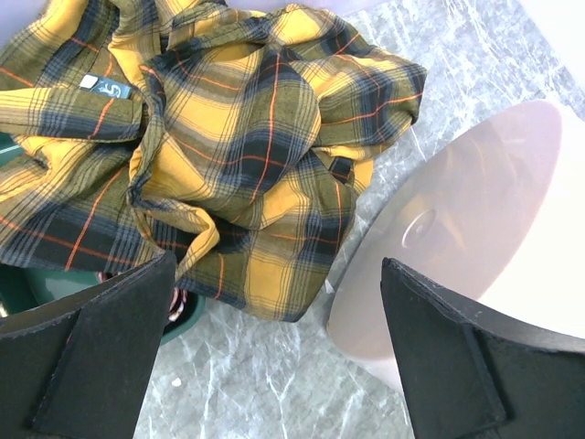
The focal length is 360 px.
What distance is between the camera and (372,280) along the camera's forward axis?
306mm

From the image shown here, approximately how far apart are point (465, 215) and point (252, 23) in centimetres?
26.7

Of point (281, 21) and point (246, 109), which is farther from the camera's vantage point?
point (281, 21)

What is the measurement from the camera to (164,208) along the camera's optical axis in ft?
0.782

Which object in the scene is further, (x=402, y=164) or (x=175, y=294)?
(x=402, y=164)

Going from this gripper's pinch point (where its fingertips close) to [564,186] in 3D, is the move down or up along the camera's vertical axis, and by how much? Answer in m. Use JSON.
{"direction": "up", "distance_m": 0.036}

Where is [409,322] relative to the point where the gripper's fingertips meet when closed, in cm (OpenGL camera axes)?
(4.4, -1.4, 3.6)

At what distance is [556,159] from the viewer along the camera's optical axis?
18.5cm

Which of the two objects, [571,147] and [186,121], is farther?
[186,121]

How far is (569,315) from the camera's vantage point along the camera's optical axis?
6.97 inches

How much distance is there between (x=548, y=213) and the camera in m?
0.174

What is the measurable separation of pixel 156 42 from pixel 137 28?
27mm

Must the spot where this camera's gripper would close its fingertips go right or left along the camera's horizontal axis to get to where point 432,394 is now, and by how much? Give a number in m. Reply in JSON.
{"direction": "right", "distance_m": 0.044}

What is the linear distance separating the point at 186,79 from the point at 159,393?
28.6 centimetres

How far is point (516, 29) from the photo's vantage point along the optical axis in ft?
1.984

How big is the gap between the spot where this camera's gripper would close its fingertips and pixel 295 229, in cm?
19.7

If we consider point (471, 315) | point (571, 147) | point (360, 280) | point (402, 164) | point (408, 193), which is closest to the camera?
point (471, 315)

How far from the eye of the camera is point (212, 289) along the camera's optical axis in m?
0.265

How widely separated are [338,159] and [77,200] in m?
0.242

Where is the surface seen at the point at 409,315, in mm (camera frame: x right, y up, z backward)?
(38, -30, -113)

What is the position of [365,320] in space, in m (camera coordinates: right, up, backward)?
(0.056, -0.075, -0.272)

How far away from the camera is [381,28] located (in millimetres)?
510

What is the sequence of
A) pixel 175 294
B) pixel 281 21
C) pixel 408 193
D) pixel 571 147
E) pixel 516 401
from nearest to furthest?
pixel 516 401
pixel 571 147
pixel 175 294
pixel 408 193
pixel 281 21

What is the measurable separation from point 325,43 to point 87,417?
46.0 cm

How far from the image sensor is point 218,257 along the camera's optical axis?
0.285 metres

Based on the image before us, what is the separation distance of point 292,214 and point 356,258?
8.8 cm

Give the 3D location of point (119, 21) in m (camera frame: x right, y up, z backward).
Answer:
(-0.137, 0.159, -0.281)
